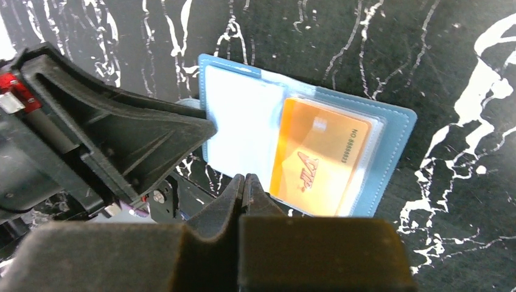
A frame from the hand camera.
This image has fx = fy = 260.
### Which side should the gripper move toward to decrease its distance from the orange credit card?
right

### Would moving the gripper ahead by 1.4 inches carry its fingertips past the card holder at (247, 95)?
no

